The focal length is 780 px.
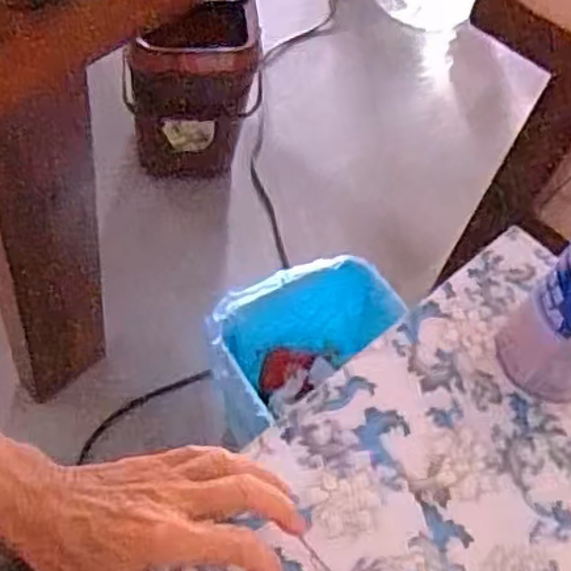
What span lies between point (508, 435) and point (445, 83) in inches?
52.31

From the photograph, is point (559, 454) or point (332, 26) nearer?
point (559, 454)

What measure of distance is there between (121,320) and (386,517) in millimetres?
797

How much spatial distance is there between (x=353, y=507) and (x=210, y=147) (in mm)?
811

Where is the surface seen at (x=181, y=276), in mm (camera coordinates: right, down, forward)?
(-169, -17, 1238)

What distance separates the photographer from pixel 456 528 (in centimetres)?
50.3

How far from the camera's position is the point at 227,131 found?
1.198 meters

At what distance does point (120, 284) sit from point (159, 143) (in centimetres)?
23.4

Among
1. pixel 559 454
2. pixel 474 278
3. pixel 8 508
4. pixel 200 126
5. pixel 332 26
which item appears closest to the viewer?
pixel 8 508

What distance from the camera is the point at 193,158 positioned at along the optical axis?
4.008ft

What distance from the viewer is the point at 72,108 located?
58.6 cm

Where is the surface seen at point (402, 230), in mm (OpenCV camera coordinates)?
(181, -94, 1292)

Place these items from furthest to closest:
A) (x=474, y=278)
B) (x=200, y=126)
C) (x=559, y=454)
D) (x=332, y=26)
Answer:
(x=332, y=26) → (x=200, y=126) → (x=474, y=278) → (x=559, y=454)

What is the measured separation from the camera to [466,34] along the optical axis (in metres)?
1.676

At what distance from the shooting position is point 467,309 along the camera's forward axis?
59.2 centimetres

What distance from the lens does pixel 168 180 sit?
122.9 cm

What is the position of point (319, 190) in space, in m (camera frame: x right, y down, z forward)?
(0.054, -0.168, 1.366)

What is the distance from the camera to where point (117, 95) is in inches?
45.30

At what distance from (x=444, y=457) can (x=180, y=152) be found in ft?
2.645

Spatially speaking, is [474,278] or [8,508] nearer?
[8,508]

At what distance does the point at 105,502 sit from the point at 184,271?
856 mm

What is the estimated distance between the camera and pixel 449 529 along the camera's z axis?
502 millimetres

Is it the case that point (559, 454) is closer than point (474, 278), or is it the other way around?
point (559, 454)
